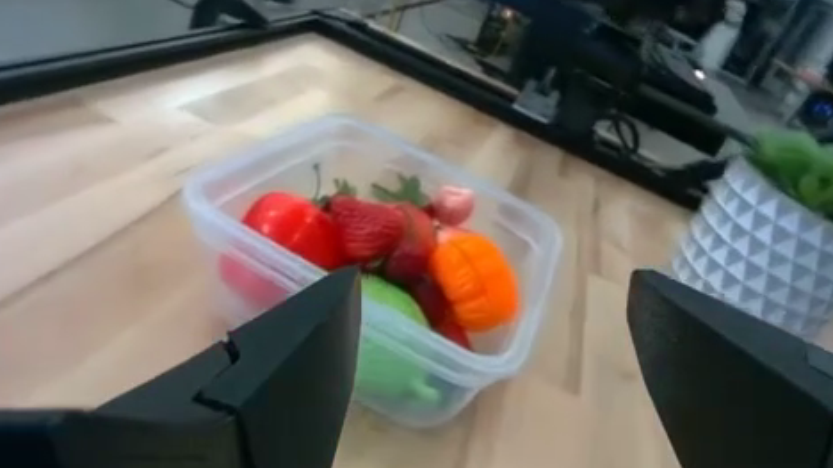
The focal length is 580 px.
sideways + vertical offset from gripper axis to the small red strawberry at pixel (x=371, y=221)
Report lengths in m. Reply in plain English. To line the gripper up with the small red strawberry at pixel (x=371, y=221) in its own frame, it should move 0.05m left and 0.06m down.
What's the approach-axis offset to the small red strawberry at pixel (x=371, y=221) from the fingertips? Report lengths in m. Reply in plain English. For the fingertips to be even with the small red strawberry at pixel (x=371, y=221), the arm must advance 0.17m.
